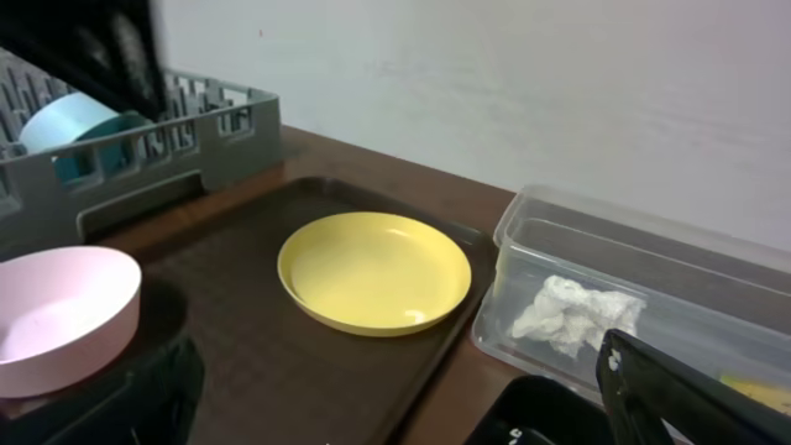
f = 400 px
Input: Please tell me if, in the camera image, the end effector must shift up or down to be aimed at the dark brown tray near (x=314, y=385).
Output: down
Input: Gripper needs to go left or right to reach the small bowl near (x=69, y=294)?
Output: left
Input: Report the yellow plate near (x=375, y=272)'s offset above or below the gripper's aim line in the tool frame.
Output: down by 14.2 cm
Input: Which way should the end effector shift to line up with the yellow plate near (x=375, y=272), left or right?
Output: left
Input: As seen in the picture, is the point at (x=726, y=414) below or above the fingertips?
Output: below
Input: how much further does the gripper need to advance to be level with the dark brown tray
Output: 13.9 cm
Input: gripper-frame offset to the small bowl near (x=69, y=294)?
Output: left by 25.9 cm, down by 11.5 cm, forward by 19.1 cm
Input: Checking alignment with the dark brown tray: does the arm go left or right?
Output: left
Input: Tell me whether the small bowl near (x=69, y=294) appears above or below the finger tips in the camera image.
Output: above
